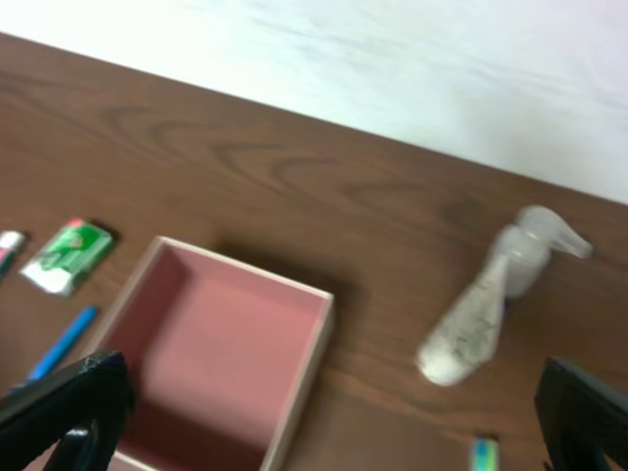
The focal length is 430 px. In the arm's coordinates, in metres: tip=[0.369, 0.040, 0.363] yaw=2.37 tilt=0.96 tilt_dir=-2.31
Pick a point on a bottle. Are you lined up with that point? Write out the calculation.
Bottle: at (459, 344)
Where the gripper would land, going straight down: (345, 461)
Offset right in the picture: about 0.087 m
Offset up in the picture: about 0.070 m
Picture right, in the arm's axes = (cos(yaw), sin(yaw)) = (cos(2.37), sin(2.37)) = (-0.717, 0.697)
Picture up, in the arm's axes = (-sin(yaw), cos(yaw)) = (-0.697, -0.717)
Move = offset right * picture right + offset up * picture up = 0.087 * (-0.717, 0.697) + 0.070 * (-0.697, -0.717) = (-0.111, 0.010) m
Target = tip + move = (0.369, 0.040) + (-0.111, 0.010) = (0.258, 0.050) m
Distance to move = sqrt((-0.111)^2 + 0.010^2) = 0.111 m
Lined up (within 0.02 m)? 0.111 >= 0.02, so no
